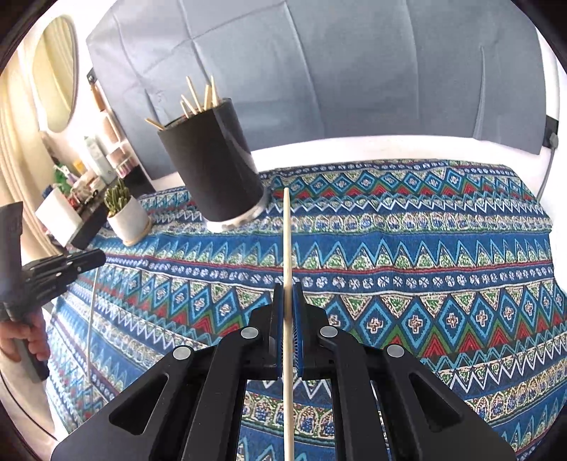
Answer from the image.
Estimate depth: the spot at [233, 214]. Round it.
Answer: 30 centimeters
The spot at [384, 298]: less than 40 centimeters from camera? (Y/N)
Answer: Y
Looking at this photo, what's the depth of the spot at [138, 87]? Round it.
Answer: 38 centimeters
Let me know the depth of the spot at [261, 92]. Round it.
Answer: 36 centimeters
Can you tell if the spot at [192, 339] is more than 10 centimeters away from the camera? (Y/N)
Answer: Y
